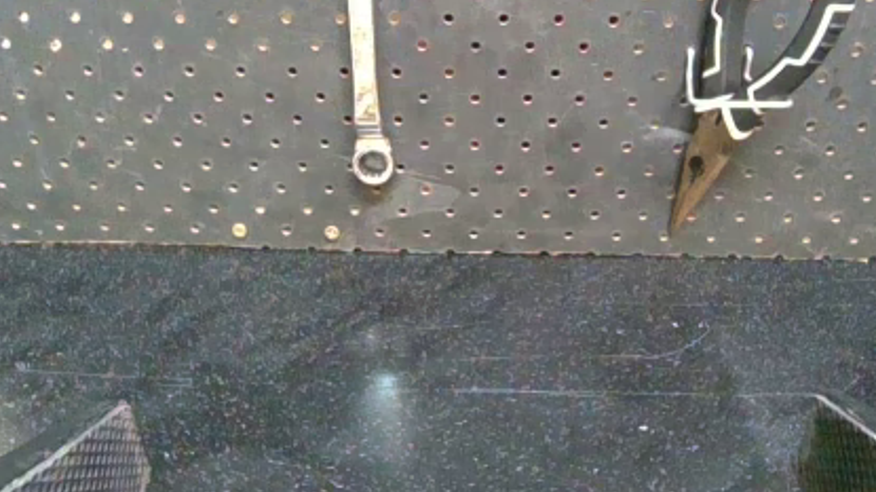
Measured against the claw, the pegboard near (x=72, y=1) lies left.
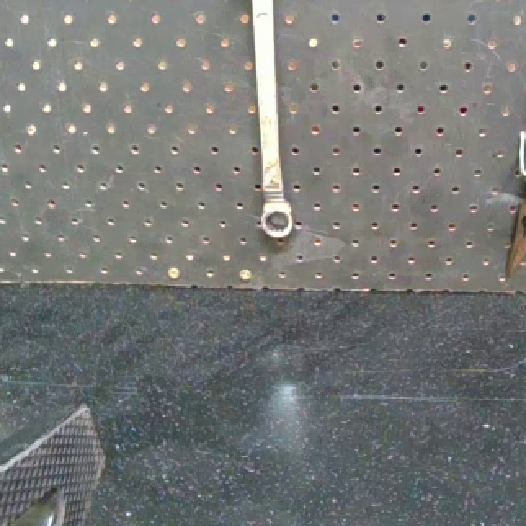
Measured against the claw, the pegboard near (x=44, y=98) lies left.
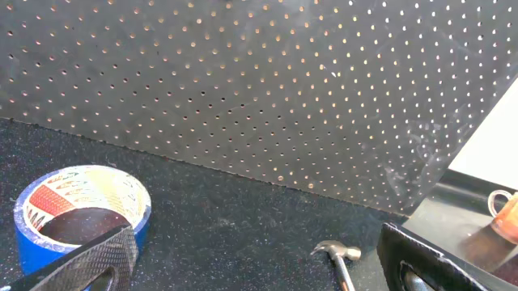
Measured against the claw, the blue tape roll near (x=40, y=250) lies left.
